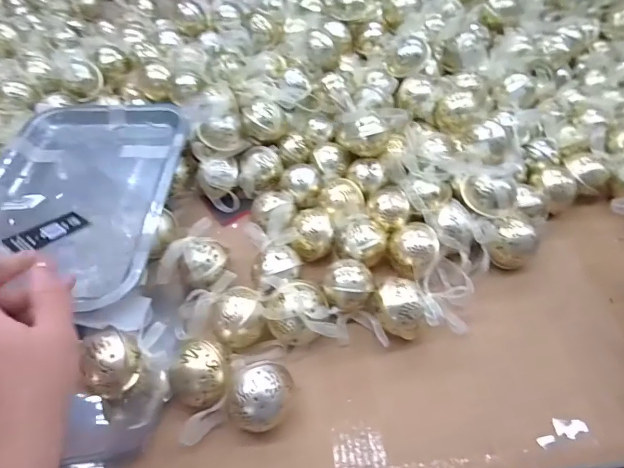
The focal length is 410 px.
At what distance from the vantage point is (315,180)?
49.9 cm

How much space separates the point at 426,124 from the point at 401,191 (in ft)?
0.446

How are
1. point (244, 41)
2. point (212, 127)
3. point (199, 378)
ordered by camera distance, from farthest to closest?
point (244, 41), point (212, 127), point (199, 378)

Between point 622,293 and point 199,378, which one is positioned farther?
point 622,293

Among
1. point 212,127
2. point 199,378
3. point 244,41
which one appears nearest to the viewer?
point 199,378

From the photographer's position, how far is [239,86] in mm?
557

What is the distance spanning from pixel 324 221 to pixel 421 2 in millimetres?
389

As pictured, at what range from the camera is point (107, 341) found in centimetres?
33.8

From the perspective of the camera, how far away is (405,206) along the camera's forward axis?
1.517 ft

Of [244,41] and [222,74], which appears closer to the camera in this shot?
[222,74]

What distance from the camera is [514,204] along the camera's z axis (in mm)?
452

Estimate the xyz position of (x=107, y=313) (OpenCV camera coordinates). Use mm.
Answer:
(-184, 72, 371)

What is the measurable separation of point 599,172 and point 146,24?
0.816 metres

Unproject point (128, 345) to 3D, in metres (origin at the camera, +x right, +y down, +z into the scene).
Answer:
(-0.156, 0.094, 0.349)

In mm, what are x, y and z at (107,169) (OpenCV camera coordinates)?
(-249, -79, 500)

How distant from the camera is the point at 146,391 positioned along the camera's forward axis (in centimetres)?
38.4

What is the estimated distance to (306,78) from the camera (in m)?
0.563

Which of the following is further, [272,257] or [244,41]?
[244,41]

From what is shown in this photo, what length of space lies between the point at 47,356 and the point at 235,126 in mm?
352

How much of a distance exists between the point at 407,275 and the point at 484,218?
10.4 centimetres

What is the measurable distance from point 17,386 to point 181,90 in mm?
459

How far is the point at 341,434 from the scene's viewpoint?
357 mm

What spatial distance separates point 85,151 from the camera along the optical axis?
0.524 meters
